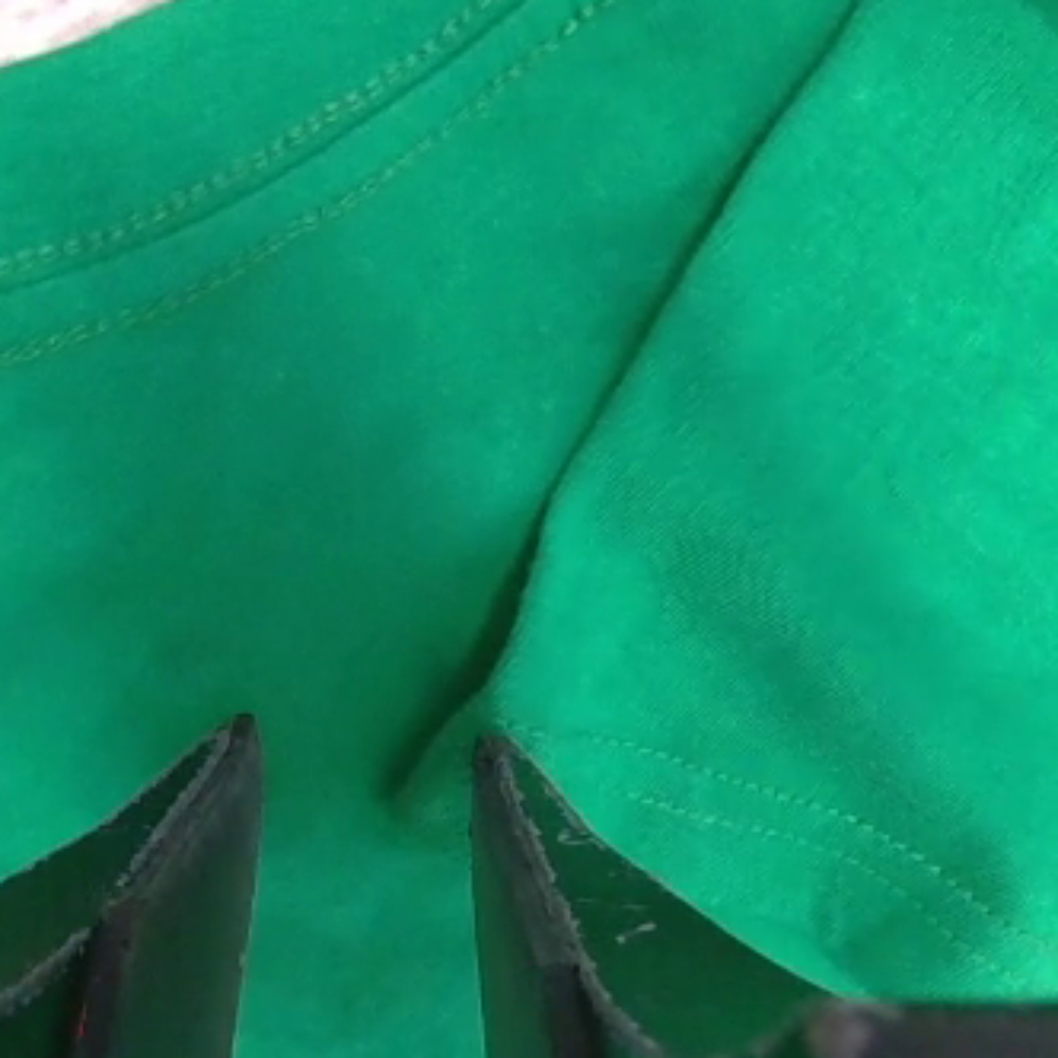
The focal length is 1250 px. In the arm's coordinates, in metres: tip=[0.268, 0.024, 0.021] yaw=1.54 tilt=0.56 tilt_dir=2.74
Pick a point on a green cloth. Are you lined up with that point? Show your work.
Green cloth: pixel (782, 329)
Going straight down, the gripper lands at: (349, 721)
Offset right in the picture ≈ 0.051 m
Offset up in the picture ≈ 0.050 m
Picture right, in the arm's axes = (cos(yaw), sin(yaw)) = (cos(1.54), sin(1.54)) = (0.031, 1.000)
Picture up, in the arm's axes = (-sin(yaw), cos(yaw)) = (-1.000, 0.031)
Move = offset right × picture right + offset up × picture up = 0.051 × (0.031, 1.000) + 0.050 × (-1.000, 0.031) = (-0.048, 0.053) m
Goal = tip + move = (0.268, 0.024) + (-0.048, 0.053) = (0.220, 0.077) m
Length of the move = √((-0.048)² + 0.053²) = 0.072 m
Lined up (within 0.02 m)? 0.072 ≥ 0.02, so no
